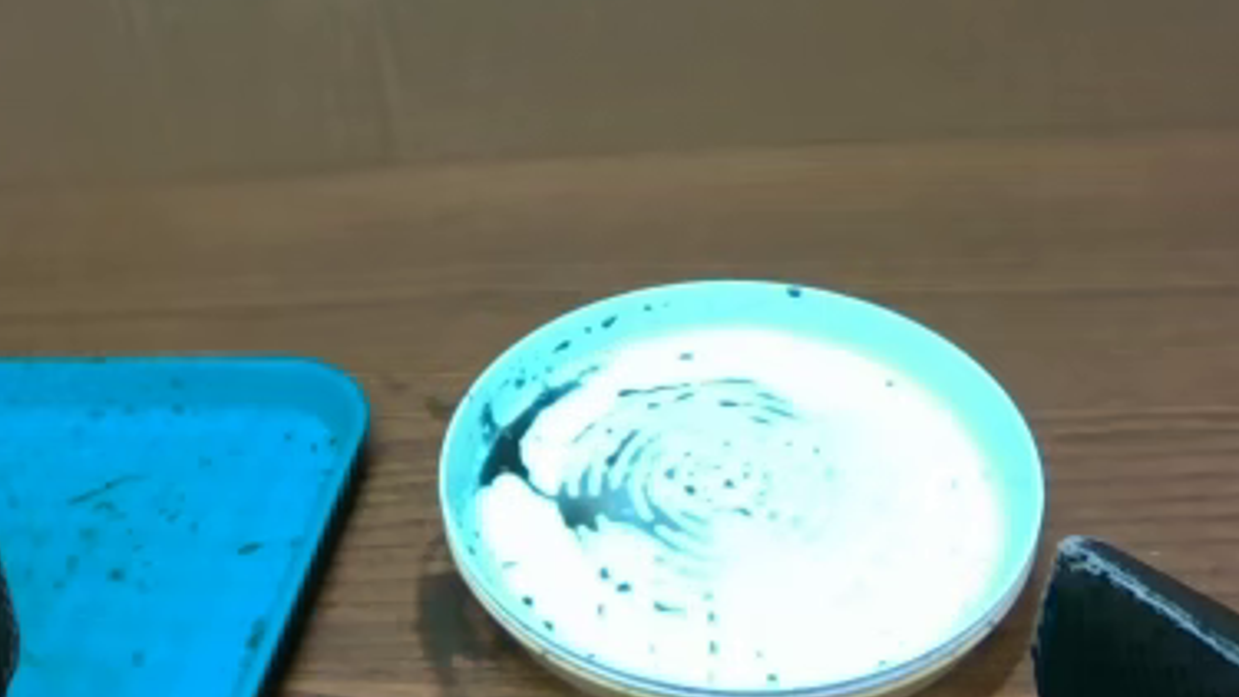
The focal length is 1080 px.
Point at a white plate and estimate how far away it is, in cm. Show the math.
Pixel: (745, 470)
Edge pixels: (441, 505), (1042, 505)
Apparent size = 1042 - 441 = 601 px
Actual size ≈ 17.8 cm
Depth = focal length × actual size / apparent size = 1080 × 17.8 / 601 = 32.0 cm
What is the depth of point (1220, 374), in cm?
38.9
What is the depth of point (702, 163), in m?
0.603
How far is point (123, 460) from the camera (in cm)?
40.8
